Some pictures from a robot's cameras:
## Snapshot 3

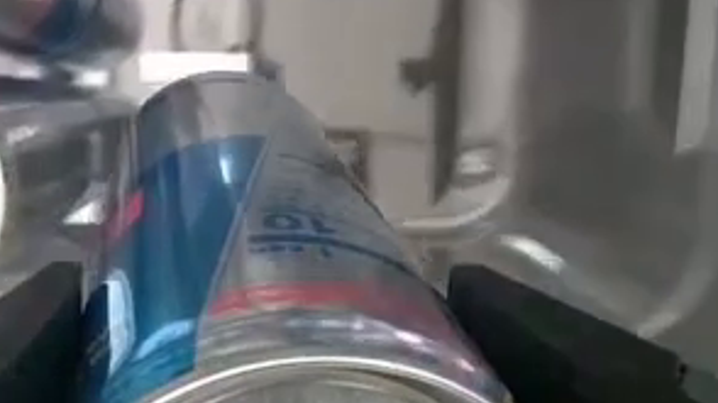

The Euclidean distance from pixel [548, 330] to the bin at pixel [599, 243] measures 9 in.
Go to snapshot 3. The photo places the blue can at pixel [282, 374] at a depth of 3 in.
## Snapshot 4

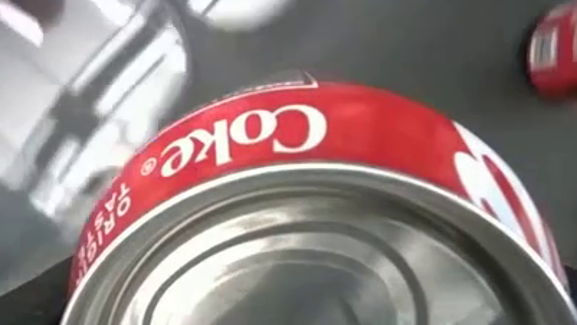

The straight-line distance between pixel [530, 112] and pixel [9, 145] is 14 in.
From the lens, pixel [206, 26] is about 12 in away.
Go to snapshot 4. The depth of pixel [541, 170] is 13 in.
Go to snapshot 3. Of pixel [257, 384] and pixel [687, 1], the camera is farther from pixel [687, 1].
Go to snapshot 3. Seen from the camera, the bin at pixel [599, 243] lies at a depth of 12 in.
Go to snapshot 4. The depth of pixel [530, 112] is 12 in.
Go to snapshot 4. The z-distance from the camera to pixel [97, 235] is 3 in.
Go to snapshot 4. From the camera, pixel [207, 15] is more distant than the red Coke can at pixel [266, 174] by 9 in.
